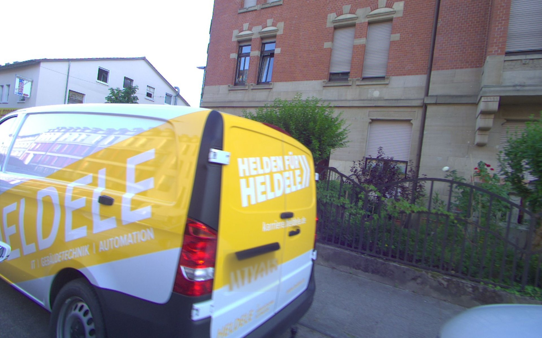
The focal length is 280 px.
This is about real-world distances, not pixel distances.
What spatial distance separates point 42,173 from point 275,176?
6.15ft

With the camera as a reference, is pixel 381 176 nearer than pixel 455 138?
Yes

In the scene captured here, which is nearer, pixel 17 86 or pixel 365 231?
pixel 365 231

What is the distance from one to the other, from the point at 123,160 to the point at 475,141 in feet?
32.5

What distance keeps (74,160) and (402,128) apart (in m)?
10.2

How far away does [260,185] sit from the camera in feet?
5.70

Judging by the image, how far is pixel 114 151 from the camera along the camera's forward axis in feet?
6.15

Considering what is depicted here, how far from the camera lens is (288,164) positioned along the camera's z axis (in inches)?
87.6

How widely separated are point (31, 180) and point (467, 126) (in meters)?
10.4

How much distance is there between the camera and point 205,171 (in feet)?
4.92

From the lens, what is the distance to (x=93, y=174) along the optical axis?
74.6 inches

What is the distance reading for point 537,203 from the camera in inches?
148

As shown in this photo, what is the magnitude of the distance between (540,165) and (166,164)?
174 inches

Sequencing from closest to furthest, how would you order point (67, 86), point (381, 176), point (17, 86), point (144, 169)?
point (144, 169)
point (381, 176)
point (17, 86)
point (67, 86)

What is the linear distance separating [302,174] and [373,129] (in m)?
8.97

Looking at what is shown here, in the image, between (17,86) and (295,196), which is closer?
(295,196)

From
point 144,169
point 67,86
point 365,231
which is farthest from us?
point 67,86

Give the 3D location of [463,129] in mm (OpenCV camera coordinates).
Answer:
(5983, -1402, 8690)

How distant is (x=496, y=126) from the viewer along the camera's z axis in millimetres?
8286

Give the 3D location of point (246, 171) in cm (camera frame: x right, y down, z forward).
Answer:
(-15, -3, 161)

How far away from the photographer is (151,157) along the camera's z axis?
1.54m

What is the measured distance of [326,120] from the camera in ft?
15.2

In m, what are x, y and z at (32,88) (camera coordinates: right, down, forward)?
(-20.07, -7.10, 23.34)
